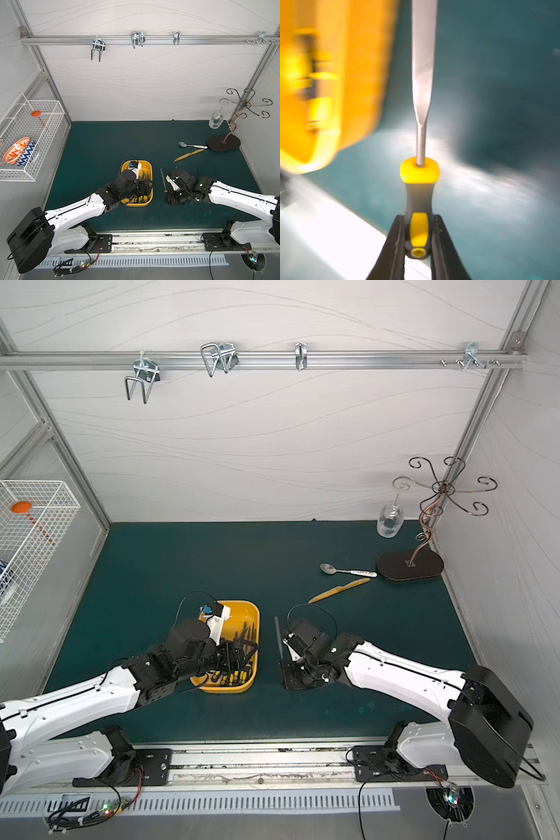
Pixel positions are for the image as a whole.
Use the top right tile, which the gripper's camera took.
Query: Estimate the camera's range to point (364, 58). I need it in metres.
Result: roughly 0.114m
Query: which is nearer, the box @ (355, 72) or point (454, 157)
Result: the box @ (355, 72)
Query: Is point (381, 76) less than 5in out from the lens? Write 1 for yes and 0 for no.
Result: 0
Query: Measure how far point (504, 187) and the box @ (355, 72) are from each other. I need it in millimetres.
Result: roughly 144mm
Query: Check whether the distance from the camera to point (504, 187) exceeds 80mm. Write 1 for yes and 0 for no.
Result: 1
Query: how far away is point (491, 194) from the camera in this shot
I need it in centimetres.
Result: roughly 14.0cm
